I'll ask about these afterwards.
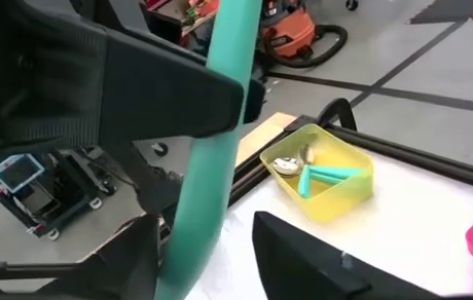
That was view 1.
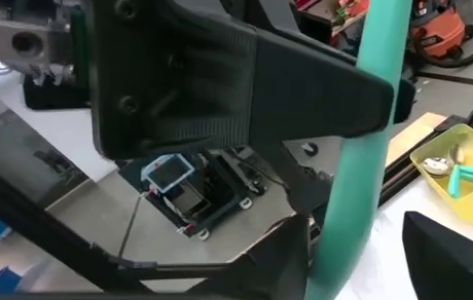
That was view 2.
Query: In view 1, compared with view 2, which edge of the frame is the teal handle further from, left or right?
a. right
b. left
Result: a
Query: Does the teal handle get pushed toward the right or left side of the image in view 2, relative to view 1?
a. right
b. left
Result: a
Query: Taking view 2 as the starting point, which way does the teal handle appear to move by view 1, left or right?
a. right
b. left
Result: b
